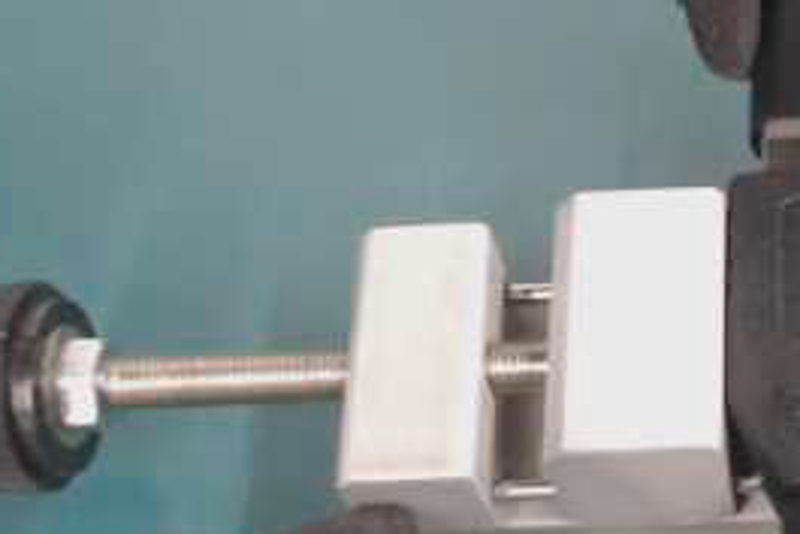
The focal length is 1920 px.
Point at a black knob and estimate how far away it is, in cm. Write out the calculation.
Location: (1, 441)
Endpoints: (10, 285), (10, 490)
Size in the image = 490 - 285 = 205 px
Actual size ≈ 1.9 cm
Distance from the camera = focal length · actual size / size in the image = 1920 · 1.9 / 205 = 17.8 cm
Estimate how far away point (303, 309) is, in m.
0.200
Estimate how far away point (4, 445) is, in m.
0.172
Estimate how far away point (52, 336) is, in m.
0.177
